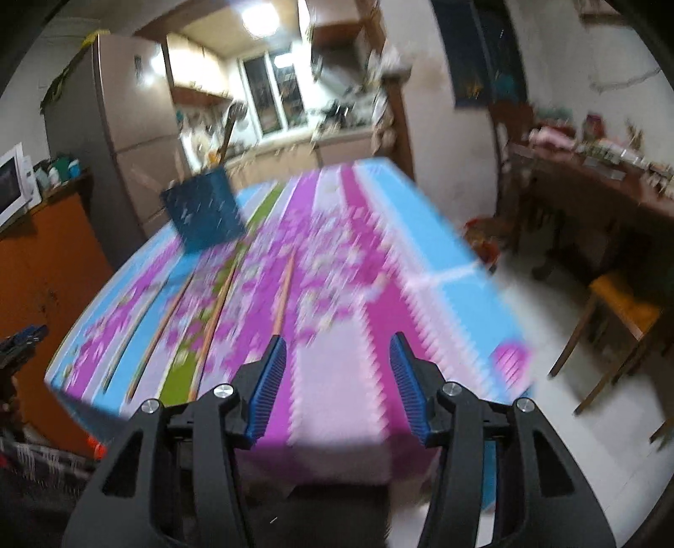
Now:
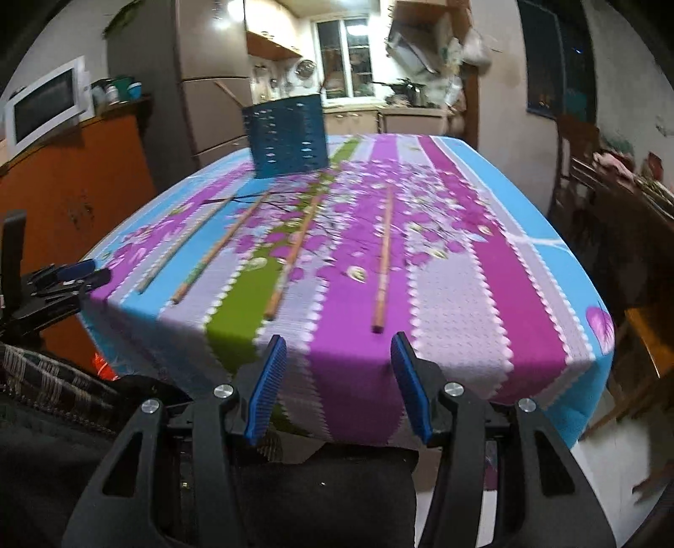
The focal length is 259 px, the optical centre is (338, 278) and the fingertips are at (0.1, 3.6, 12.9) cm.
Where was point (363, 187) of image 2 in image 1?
[269, 257]
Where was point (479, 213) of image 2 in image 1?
[377, 263]
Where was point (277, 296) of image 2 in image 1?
[192, 394]
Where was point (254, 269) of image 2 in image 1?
[179, 365]
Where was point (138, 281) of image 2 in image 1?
[102, 379]
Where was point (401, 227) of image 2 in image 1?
[295, 303]
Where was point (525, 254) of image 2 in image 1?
[425, 300]
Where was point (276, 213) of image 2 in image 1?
[197, 299]
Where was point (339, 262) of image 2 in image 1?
[239, 351]
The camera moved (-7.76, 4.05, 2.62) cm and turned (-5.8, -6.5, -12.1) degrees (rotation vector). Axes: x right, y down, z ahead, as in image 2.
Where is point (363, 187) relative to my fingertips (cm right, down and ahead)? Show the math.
Match in image 1: (269, 257)
Lens distortion: small
With the camera's turn undone = (269, 257) rotated by (5.8, 6.5, 12.1) degrees = (307, 220)
Parallax in x = 307 − 363 = -56 px
Pixels from centre = 307 − 338 = -31 px
Depth = (focal length × move right − pixels from centre × move ahead) / parallax = (259 × (-7.76) − (-31) × 2.62) / (-56) = (-2009.84 − (-81.22)) / (-56) = -1928.62 / (-56) = 34.4 cm
Right of the camera ≈ 3.5 cm
Down from the camera ≈ -12.7 cm
Offset = (right, down, depth) − fingertips = (3.5, -12.7, 34.4) − (0.1, 3.6, 12.9) = (3.4, -16.3, 21.5) cm
Between the fingers? no
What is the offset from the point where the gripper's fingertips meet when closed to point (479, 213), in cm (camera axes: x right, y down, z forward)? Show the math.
Match in image 1: (377, 263)
Lens distortion: too large to triangulate
Depth by eye ≈ 25.9 cm
Right of the camera ≈ 16.1 cm
Down from the camera ≈ -7.5 cm
Offset = (right, down, depth) − fingertips = (16.1, -7.5, 25.9) − (0.1, 3.6, 12.9) = (16.0, -11.1, 13.0) cm
Between the fingers? no
